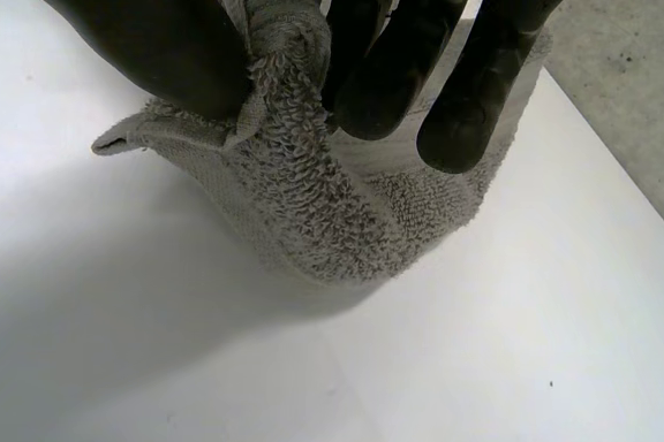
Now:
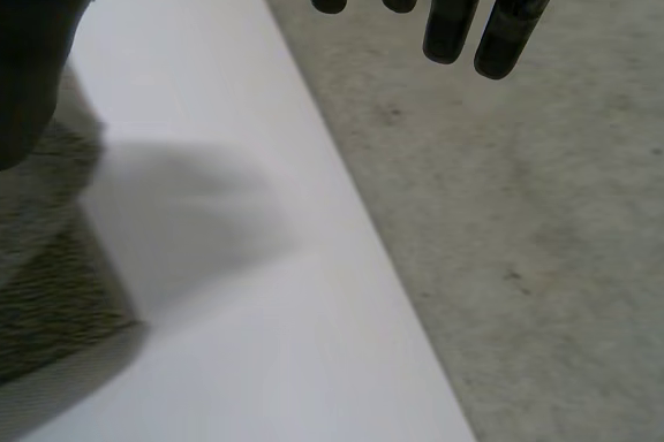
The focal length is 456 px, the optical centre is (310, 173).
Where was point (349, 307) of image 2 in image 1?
[625, 229]
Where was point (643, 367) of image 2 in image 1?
out of view
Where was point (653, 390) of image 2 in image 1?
out of view
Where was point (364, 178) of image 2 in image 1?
[603, 123]
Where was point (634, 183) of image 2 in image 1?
out of view
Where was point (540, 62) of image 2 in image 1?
out of view
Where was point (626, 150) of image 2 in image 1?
out of view
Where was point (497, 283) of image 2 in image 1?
out of view
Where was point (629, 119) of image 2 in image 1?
out of view
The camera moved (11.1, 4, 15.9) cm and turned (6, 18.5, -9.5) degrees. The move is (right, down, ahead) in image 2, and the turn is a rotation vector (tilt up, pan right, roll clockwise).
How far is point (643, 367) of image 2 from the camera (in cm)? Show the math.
Same point in image 1: out of view, so can't triangulate
Depth: about 39.2 cm
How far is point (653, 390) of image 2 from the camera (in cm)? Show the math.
Same point in image 1: out of view, so can't triangulate
Depth: about 39.0 cm
